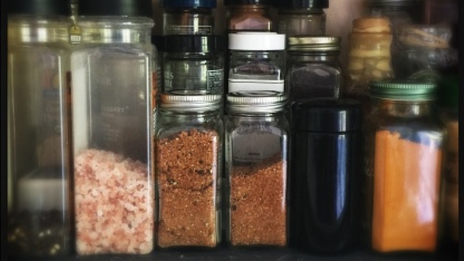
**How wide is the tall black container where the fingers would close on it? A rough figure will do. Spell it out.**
Five centimetres

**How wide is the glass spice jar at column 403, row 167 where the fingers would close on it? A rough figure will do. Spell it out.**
Five centimetres

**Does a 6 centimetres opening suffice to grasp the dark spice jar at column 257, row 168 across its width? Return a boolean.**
True

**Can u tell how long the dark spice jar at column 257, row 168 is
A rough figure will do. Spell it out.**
Eleven centimetres

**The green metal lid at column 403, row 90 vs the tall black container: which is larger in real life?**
The tall black container

